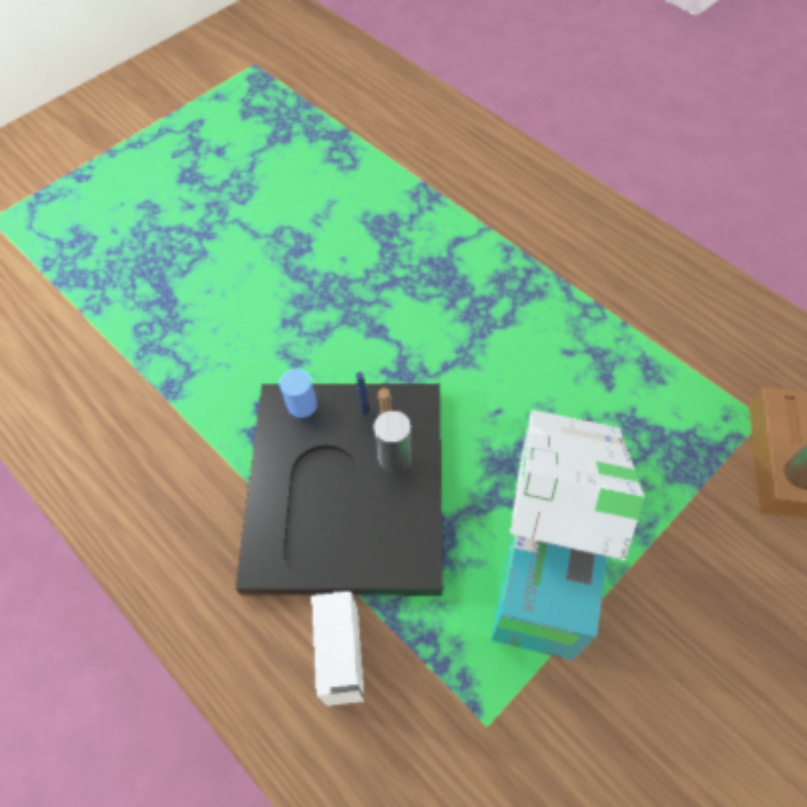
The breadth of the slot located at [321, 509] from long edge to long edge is 5.0 centimeters.
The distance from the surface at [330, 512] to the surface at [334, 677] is 13.2 centimeters.
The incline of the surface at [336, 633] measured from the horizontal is 0°.
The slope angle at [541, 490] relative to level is 46°.
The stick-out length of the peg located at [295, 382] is 3.3 centimeters.
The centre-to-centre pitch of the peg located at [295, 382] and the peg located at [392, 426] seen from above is 9.0 centimeters.
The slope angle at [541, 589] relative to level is 0°.
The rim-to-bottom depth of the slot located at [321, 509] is 0.6 centimeters.
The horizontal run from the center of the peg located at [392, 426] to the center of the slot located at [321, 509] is 6.9 centimeters.
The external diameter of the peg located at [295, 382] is 2.4 centimeters.
